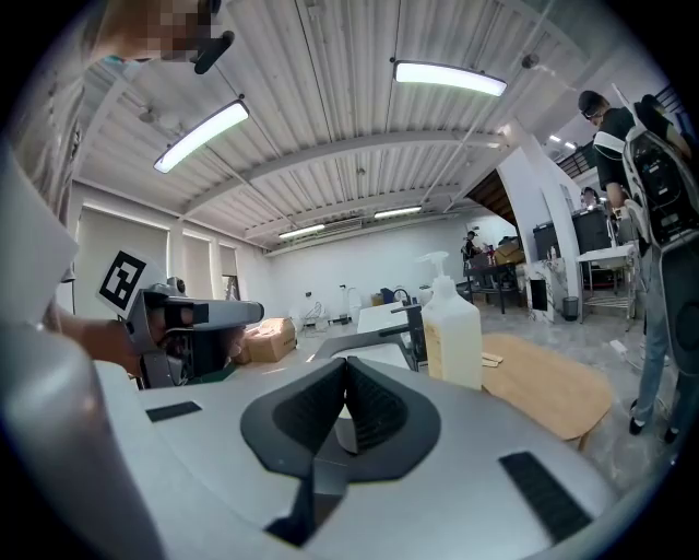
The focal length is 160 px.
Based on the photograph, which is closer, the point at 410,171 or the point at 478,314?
the point at 478,314

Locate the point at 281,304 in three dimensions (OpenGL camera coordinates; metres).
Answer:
(-2.202, -0.877, -4.951)

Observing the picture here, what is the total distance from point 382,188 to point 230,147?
2.85 metres

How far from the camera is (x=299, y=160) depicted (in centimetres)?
185.6

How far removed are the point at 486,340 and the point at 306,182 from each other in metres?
3.18

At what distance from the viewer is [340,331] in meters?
3.90

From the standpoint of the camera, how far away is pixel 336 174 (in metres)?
2.55

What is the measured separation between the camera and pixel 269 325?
3.00 meters

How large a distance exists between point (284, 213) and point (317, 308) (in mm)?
2781

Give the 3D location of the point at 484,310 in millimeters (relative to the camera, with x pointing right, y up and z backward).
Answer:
(2725, -678, -2798)

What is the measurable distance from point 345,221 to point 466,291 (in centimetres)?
375.1

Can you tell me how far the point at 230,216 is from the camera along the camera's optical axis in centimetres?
290.4

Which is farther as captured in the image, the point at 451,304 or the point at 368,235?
the point at 368,235

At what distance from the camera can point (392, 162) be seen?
2.45 meters

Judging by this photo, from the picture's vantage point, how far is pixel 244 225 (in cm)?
348.5

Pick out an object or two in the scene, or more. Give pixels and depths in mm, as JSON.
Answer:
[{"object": "soap pump bottle", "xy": [450, 334], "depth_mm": 209}]

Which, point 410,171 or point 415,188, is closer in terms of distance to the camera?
point 410,171

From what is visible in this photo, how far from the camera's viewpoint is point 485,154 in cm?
207.1
